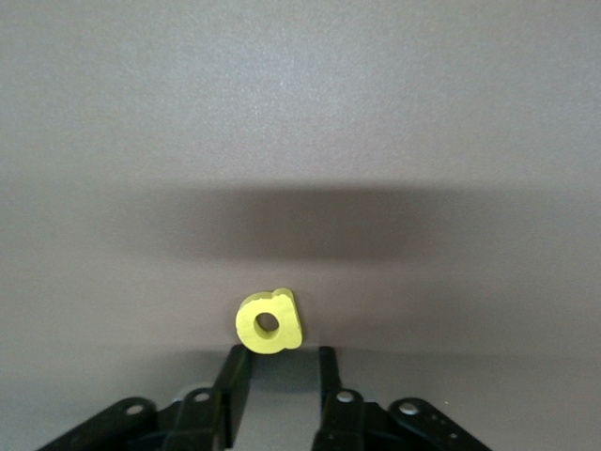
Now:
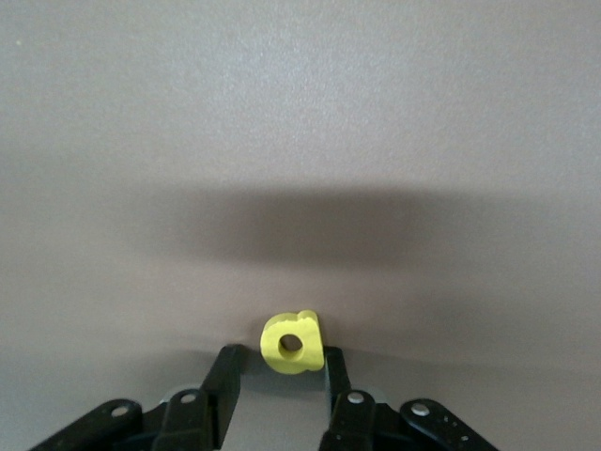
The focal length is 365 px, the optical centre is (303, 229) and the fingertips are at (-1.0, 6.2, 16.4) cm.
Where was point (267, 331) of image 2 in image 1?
[241, 310]
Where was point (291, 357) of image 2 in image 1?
[269, 337]
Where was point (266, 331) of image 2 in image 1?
[241, 311]
